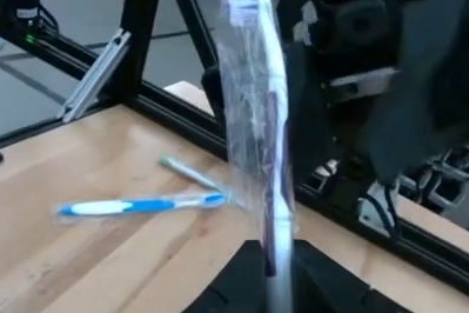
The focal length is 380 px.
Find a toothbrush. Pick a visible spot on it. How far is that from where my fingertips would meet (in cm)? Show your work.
Where the fingertips would meet: pixel (275, 254), depth ≈ 10.9 cm
Toothbrush: pixel (107, 207), depth ≈ 40.9 cm
Ahead = object depth - fingertip depth = 40.9 - 10.9 = 30.0 cm
Right of the fingertips ≈ -15.2 cm
Down from the fingertips ≈ 0.1 cm
Distance = √(ahead² + right² + down²) = √(30.0² + (-15.2)² + 0.1²) = 33.6 cm
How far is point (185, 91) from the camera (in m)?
0.741
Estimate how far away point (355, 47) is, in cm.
17.1
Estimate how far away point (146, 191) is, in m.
0.458
